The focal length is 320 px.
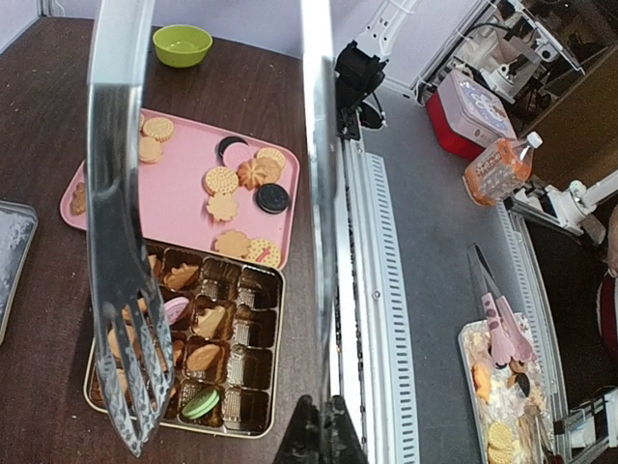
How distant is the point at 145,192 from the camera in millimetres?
383

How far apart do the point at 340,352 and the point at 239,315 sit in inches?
5.44

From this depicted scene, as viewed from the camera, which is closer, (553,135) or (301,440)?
(301,440)

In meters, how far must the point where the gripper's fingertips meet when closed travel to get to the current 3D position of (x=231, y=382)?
0.24

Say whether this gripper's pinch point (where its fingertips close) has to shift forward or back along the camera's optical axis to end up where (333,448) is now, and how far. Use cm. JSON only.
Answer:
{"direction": "back", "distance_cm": 2.7}

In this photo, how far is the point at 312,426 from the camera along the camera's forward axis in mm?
79

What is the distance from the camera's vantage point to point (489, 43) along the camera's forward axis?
1061 millimetres

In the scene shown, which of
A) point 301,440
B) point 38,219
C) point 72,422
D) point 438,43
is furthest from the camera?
point 438,43

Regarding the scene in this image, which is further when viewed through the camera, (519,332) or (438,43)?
(438,43)

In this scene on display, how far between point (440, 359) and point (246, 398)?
0.30m

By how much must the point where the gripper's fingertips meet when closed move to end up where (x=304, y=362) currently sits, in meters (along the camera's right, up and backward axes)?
(-0.017, -0.091, -0.279)

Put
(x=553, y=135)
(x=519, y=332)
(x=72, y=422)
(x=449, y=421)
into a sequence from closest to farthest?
1. (x=72, y=422)
2. (x=449, y=421)
3. (x=519, y=332)
4. (x=553, y=135)

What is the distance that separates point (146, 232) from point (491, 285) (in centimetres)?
57.5

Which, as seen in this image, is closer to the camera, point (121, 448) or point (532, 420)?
point (121, 448)

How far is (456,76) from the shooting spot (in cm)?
67.1

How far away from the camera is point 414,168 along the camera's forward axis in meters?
0.63

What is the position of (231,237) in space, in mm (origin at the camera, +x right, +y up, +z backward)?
(-107, 6, -393)

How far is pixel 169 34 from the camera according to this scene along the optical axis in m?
0.49

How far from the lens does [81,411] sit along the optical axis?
0.25 m

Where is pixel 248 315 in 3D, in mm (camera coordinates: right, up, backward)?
(-75, -80, -343)

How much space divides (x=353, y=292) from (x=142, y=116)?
0.41 meters

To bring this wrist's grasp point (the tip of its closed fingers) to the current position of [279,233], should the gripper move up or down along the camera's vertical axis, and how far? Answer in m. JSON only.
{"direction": "up", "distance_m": 0.064}

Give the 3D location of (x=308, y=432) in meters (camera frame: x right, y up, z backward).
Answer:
(-0.002, -0.047, -0.071)

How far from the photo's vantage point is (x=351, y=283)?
447mm

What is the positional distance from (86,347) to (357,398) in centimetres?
32.5

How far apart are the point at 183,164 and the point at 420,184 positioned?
0.43 metres

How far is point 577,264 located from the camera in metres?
0.79
